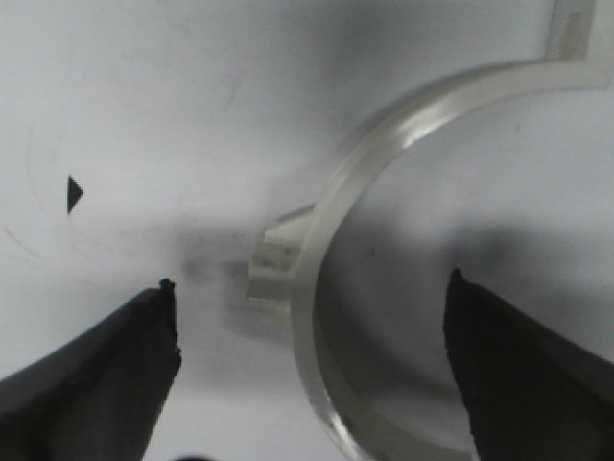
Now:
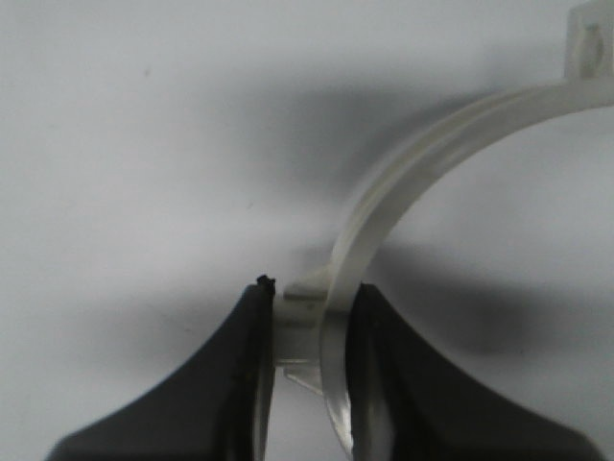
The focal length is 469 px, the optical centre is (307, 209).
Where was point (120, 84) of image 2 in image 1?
out of view
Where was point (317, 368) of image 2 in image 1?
moved
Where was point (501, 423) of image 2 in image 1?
on the gripper
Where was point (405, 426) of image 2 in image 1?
on the gripper
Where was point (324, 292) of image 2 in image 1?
moved
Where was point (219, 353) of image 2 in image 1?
on the gripper
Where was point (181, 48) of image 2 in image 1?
out of view
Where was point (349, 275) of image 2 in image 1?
moved
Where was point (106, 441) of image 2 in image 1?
on the gripper
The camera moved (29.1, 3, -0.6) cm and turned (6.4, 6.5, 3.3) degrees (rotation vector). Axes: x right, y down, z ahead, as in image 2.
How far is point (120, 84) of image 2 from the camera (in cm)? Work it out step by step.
Same point in image 1: out of view, so can't triangulate
Estimated depth ≈ 14.7 cm
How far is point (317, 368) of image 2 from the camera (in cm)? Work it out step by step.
Same point in image 1: it moved, so can't triangulate
Estimated depth ≈ 12.7 cm
